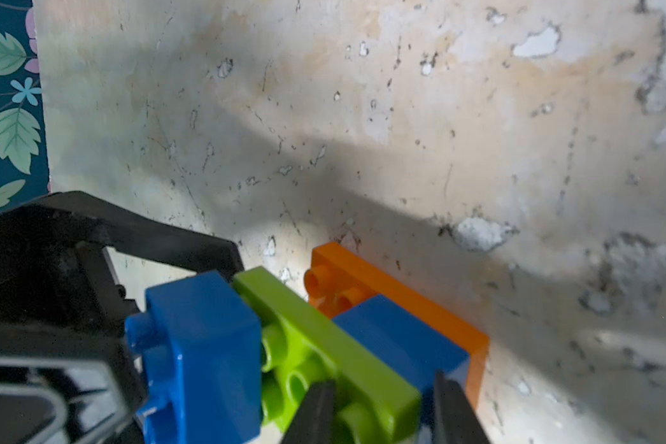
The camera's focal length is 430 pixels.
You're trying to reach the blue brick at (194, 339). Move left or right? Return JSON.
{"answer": "left"}
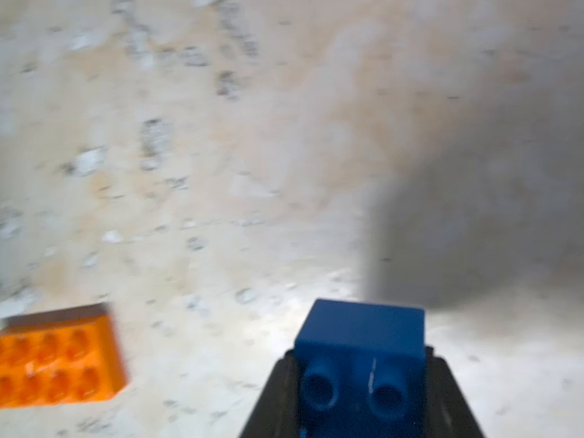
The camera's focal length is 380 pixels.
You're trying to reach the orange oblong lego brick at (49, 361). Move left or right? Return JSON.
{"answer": "left"}
